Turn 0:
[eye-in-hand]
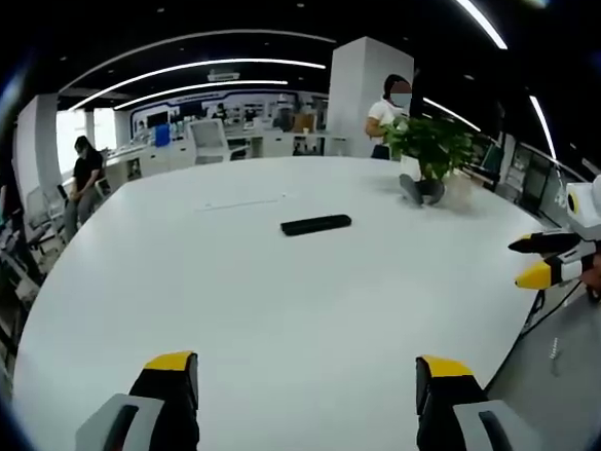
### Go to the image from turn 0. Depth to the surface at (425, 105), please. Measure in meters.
Approximately 2.666 meters.

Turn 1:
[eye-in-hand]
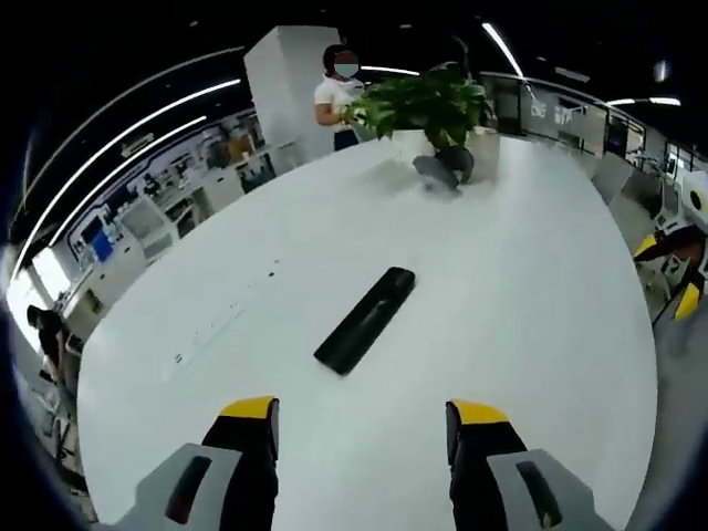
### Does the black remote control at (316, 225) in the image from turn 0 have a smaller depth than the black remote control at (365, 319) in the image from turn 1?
Nope.

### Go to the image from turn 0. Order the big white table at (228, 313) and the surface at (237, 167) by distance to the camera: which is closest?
The big white table at (228, 313).

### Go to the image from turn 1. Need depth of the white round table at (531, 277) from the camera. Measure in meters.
Approximately 0.256 meters.

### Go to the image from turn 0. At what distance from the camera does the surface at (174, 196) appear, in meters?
Approximately 0.598 meters.

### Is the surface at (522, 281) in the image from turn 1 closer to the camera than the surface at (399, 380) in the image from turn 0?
Nope.

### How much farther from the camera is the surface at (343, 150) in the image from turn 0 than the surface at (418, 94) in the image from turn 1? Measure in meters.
2.536 meters.

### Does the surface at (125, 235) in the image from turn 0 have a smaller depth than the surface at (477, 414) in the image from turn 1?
Nope.

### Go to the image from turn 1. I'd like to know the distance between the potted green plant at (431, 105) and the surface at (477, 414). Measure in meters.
Approximately 0.571 meters.

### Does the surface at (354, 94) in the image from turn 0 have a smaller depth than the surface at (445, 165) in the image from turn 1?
Nope.

